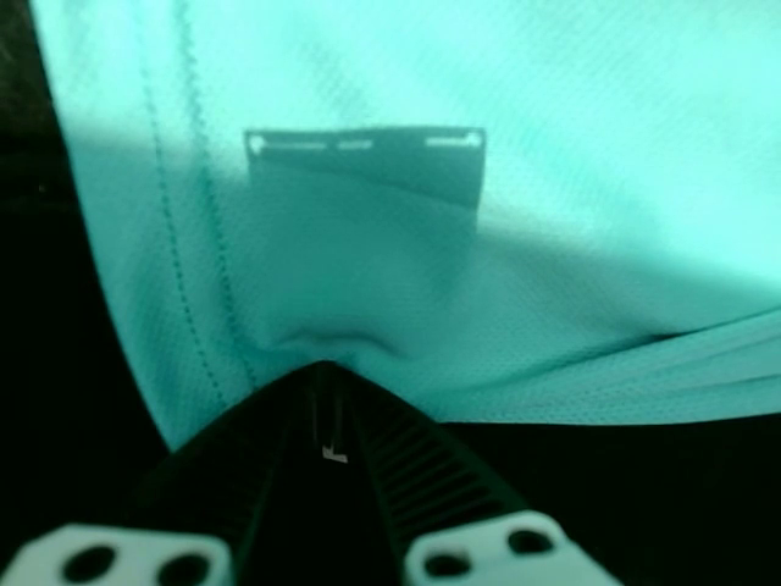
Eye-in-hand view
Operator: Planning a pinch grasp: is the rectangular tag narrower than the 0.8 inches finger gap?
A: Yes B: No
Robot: B
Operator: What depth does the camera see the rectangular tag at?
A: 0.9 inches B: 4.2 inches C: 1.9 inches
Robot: B
